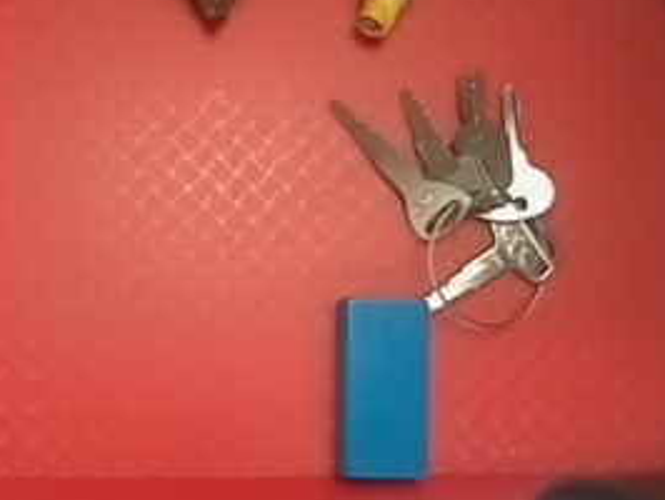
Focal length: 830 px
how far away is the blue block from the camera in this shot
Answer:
About 28.4 cm.
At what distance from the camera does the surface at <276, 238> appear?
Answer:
About 29.8 cm.
